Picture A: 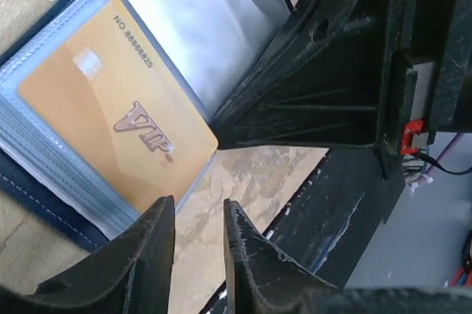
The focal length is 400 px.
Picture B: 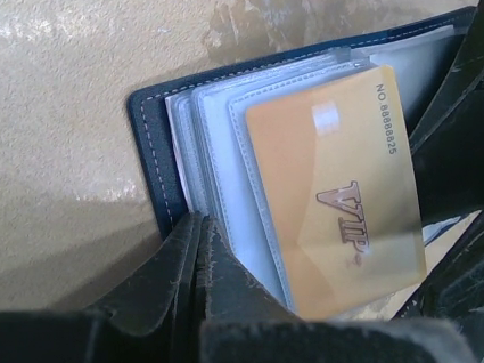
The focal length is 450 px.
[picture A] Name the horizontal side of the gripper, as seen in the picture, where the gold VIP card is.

Left.

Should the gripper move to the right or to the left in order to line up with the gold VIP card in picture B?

Right.

